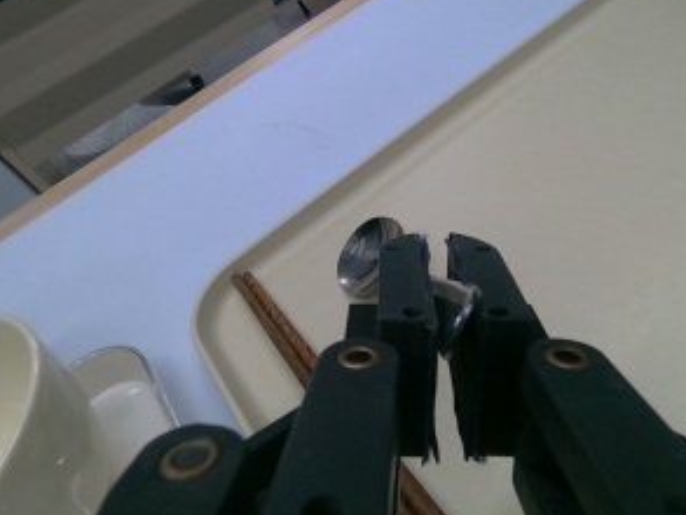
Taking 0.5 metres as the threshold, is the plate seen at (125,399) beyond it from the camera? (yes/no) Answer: No
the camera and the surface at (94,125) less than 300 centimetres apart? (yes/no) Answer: Yes
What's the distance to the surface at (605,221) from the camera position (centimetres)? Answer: 19.7 centimetres
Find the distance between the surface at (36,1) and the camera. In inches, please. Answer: 45.6 inches
